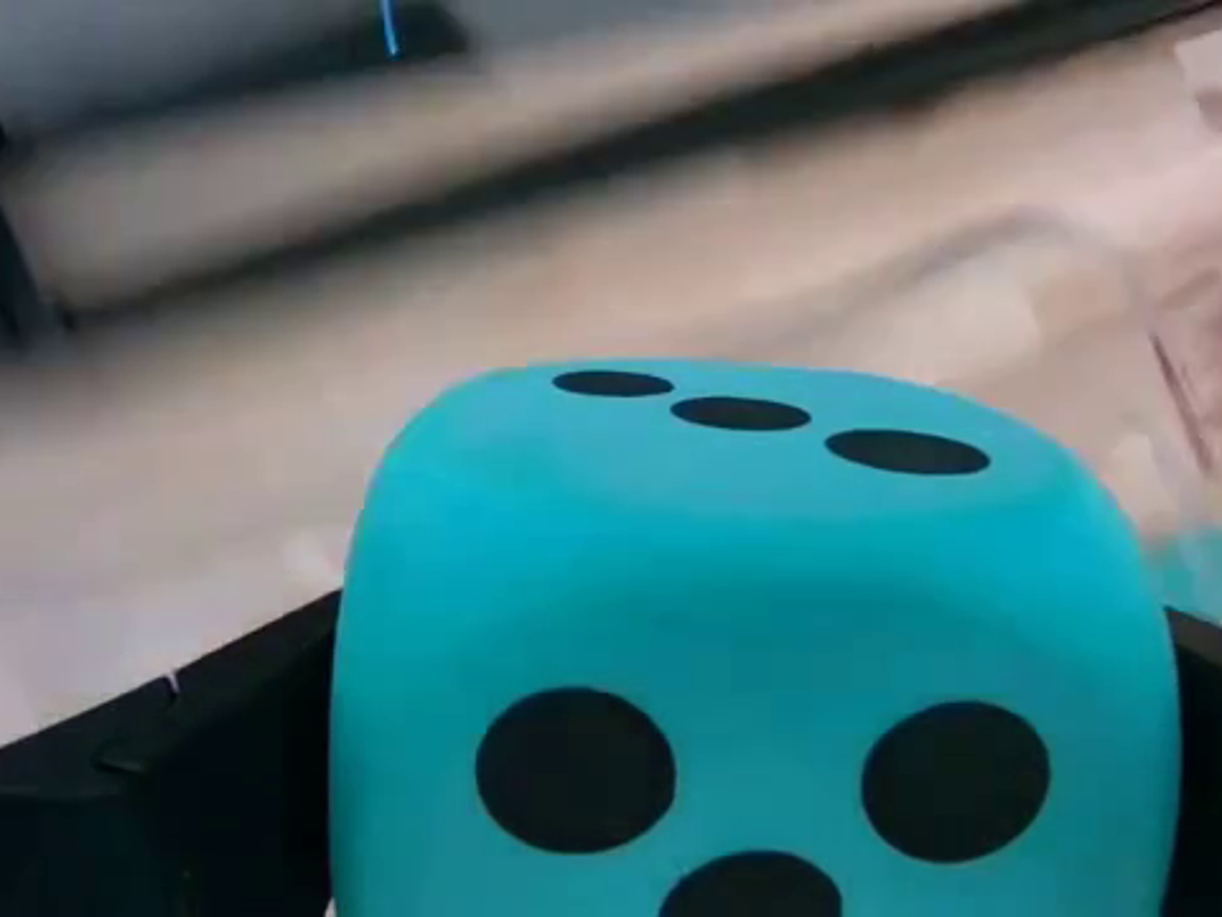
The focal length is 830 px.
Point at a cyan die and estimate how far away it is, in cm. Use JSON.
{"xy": [754, 671], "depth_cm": 7.0}
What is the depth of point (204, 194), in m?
0.211
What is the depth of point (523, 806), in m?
0.072
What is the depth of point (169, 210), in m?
0.208
